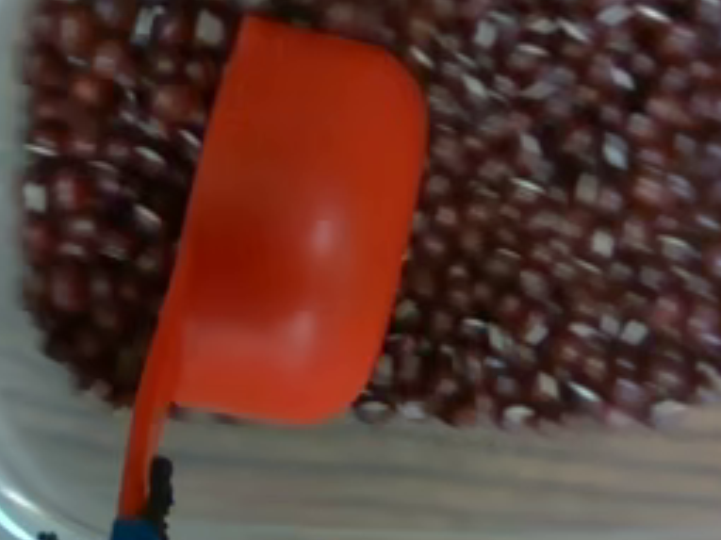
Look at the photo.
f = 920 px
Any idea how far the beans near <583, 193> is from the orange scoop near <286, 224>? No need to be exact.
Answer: 6cm
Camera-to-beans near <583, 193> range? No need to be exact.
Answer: 18cm
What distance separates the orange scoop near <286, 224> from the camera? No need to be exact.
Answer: 14cm
